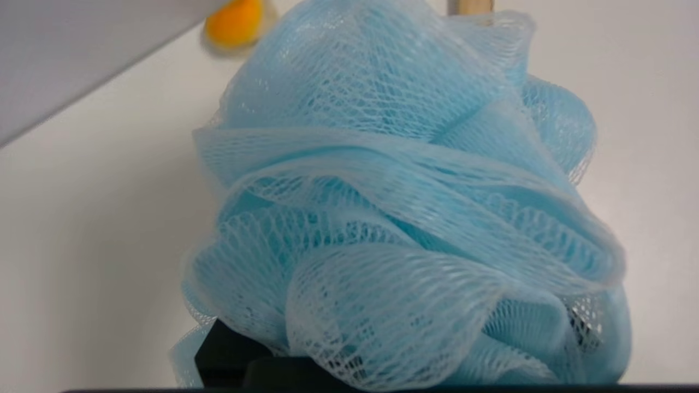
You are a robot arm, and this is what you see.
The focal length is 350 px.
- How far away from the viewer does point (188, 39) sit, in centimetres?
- 34.6 centimetres
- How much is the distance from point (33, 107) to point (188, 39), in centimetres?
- 16.0 centimetres
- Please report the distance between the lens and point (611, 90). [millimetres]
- 316 millimetres
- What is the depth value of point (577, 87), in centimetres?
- 31.8 centimetres
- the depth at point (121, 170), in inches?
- 13.6 inches
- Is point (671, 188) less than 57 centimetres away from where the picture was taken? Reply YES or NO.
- YES
